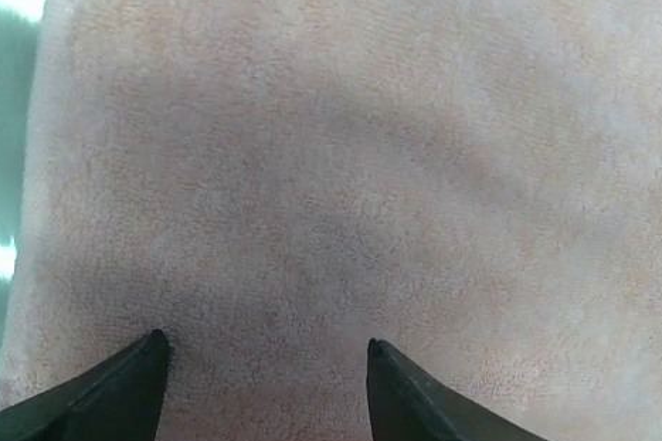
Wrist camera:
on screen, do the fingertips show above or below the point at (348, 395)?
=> Above
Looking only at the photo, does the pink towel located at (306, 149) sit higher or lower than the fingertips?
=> Higher
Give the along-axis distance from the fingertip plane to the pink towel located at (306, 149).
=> Approx. 38 mm
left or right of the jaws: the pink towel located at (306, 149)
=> Right
